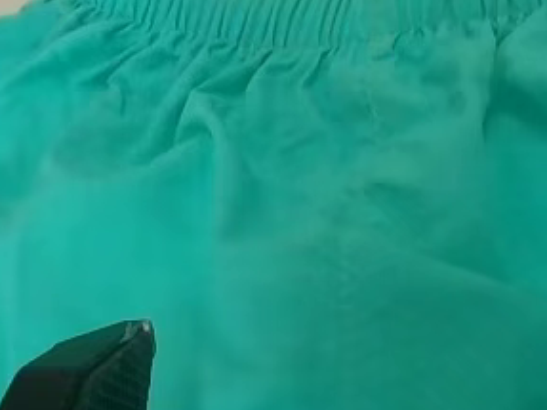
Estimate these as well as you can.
camera depth of the spot at pixel (208, 296) (millimetres): 127
the spot at pixel (121, 119) vs the spot at pixel (389, 172) farther: spot at pixel (121, 119)
larger camera distance the spot at pixel (239, 338) or the spot at pixel (166, 246): spot at pixel (166, 246)
